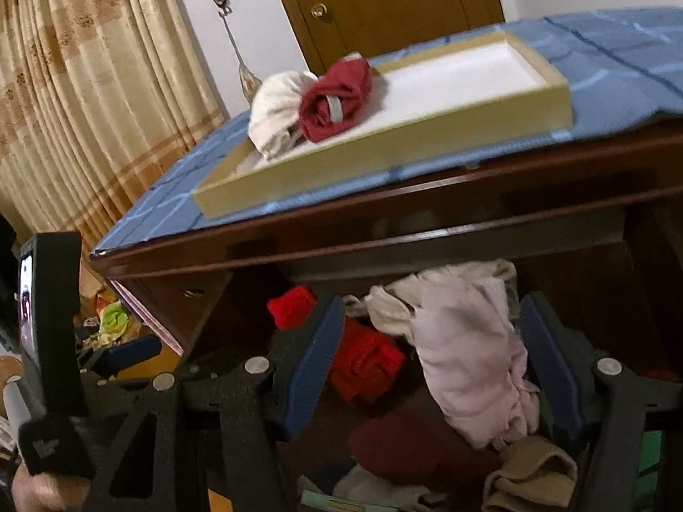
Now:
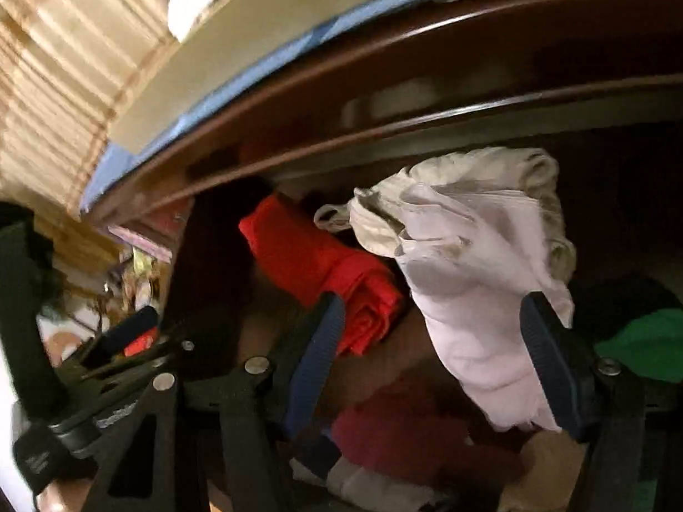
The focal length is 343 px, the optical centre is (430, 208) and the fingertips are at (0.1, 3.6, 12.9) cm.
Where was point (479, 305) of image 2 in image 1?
[464, 349]
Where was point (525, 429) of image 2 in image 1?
[498, 446]
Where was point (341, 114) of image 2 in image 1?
[373, 227]
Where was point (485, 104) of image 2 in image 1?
[471, 225]
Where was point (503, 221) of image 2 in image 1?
[485, 294]
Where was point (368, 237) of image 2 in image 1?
[382, 320]
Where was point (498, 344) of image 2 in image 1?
[478, 373]
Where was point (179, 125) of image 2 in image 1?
[269, 206]
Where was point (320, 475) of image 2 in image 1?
[327, 490]
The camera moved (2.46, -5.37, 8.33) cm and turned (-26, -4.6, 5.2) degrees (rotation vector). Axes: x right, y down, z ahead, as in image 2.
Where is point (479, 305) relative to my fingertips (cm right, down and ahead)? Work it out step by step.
In image 1: (464, 349)
Lens distortion: small
Without the rotation = (464, 349) rotated by (26, 4.6, -5.2) degrees = (494, 182)
Shift in y = 182 - 305 = -123 px
Pixels from centre = 182 - 208 = -26 px
Depth = (focal length × move down - pixels from centre × move ahead) / shift = (343 × (-5.37) - (-26) × 8.33) / (-123) = (-1841.91 - (-216.58)) / (-123) = -1625.33 / (-123) = 13.2 cm
Right of the camera ≈ 2.0 cm
Down from the camera ≈ 3.9 cm
Offset = (right, down, depth) - fingertips = (2.0, 3.9, 13.2) - (0.1, 3.6, 12.9) = (1.9, 0.3, 0.3) cm
Between the fingers? yes
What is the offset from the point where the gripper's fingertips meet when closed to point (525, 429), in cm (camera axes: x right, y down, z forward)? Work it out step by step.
In image 1: (498, 446)
Lens distortion: significant, but it mostly cancels in the depth
Without the rotation = (498, 446) rotated by (26, 4.6, -5.2) degrees = (525, 256)
Shift in y = 256 - 429 = -173 px
Pixels from centre = 256 - 208 = 48 px
Depth = (focal length × move down - pixels from centre × move ahead) / shift = (343 × (-5.37) - 48 × 8.33) / (-173) = (-1841.91 - 399.84) / (-173) = -2241.75 / (-173) = 13.0 cm
Right of the camera ≈ 4.4 cm
Down from the camera ≈ 10.3 cm
Offset = (right, down, depth) - fingertips = (4.4, 10.3, 13.0) - (0.1, 3.6, 12.9) = (4.3, 6.7, 0.1) cm
Between the fingers? no
